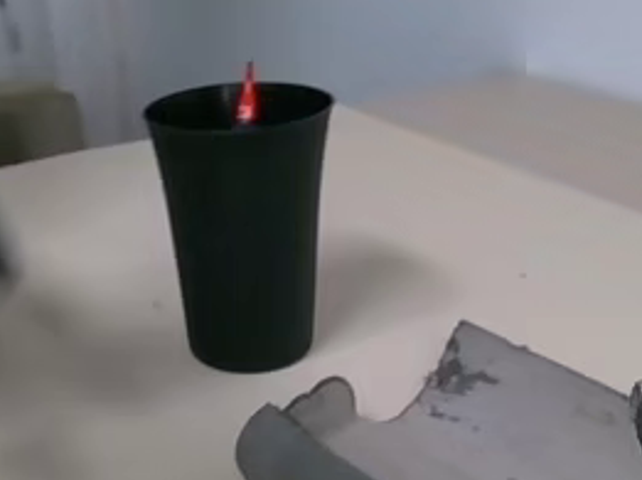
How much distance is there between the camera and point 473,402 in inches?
15.70

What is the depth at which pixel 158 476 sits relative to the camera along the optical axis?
365 mm

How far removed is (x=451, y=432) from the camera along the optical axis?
1.277 ft

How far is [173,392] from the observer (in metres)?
0.424

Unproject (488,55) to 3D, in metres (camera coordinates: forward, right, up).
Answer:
(0.941, 0.149, 0.164)

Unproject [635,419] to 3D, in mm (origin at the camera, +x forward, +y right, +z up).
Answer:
(101, 32, -18)

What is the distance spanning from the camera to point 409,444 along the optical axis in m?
0.380

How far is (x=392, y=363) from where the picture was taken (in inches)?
17.57

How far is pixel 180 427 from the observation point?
39.8 cm

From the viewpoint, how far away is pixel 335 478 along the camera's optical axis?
314 millimetres

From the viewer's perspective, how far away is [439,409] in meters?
0.400

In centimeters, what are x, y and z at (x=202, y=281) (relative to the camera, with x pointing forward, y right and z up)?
(41.7, -5.1, -1.8)

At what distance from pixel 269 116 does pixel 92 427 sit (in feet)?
0.523
